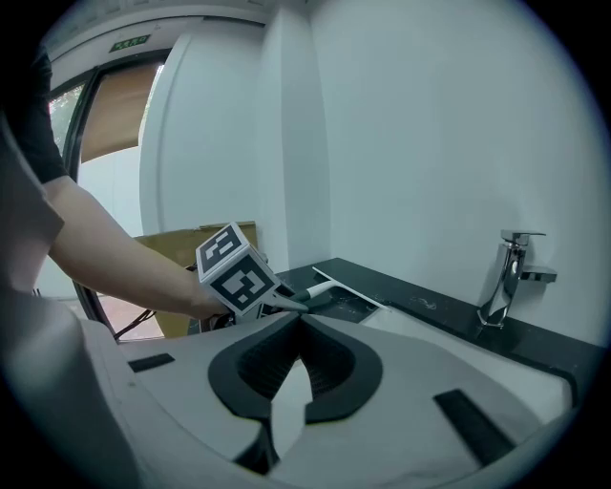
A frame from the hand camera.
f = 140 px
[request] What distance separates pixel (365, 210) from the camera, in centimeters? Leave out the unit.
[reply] 43.9
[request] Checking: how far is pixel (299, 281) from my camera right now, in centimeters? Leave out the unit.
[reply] 40.3
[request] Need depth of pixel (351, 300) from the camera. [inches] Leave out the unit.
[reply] 12.1
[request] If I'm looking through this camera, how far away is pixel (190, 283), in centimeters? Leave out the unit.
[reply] 15.0
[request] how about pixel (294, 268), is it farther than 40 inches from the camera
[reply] No
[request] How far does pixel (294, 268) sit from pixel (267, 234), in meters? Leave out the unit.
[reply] 0.220
